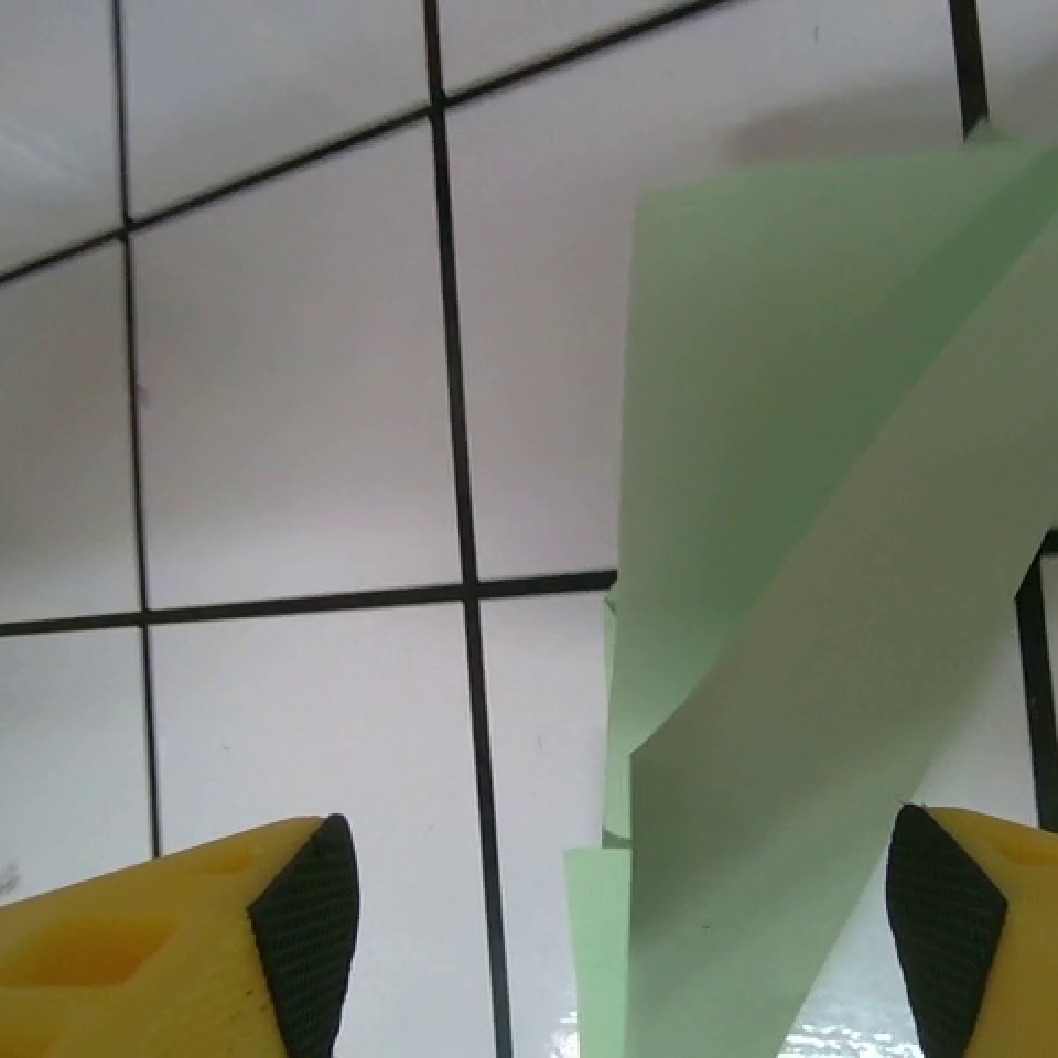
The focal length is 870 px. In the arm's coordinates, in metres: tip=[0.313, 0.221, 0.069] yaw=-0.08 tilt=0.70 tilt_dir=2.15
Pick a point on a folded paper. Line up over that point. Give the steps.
Folded paper: at (847, 618)
Spot straight below the gripper: (760, 776)
Error right in the picture ≈ 0.014 m
Error up in the picture ≈ 0.024 m
Picture right, in the arm's axes = (cos(yaw), sin(yaw)) = (cos(-0.08), sin(-0.08)) = (0.997, -0.080)
Picture up, in the arm's axes = (-sin(yaw), cos(yaw)) = (0.080, 0.997)
Move = error right × picture right + error up × picture up = 0.014 × (0.997, -0.080) + 0.024 × (0.080, 0.997) = (0.016, 0.023) m
Target = tip + move = (0.313, 0.221) + (0.016, 0.023) = (0.329, 0.244) m
Length of the move = √(0.016² + 0.023²) = 0.028 m
Already lined up (within 0.02 m)? 0.028 ≥ 0.02, so no
